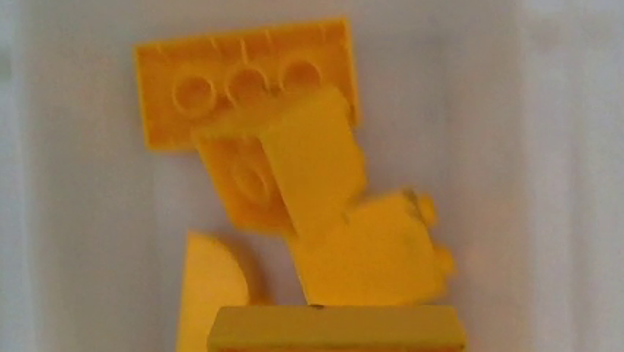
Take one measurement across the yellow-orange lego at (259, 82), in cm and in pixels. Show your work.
True size ≈ 6.5 cm
Edges: (139, 99), (355, 70)
Size in pixels = √((355 − 139)² + (99 − 70)²) = 218 px
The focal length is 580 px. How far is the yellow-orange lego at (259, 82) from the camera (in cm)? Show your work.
Distance = focal length × true size / size in pixels = 580 × 6.5 / 218 = 17.3 cm
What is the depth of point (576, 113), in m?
0.115
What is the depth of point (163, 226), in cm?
19.4
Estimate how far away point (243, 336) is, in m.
0.072
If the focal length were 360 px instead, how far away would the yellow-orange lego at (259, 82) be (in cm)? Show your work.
Distance = focal length × true size / size in pixels = 360 × 6.5 / 218 = 10.7 cm
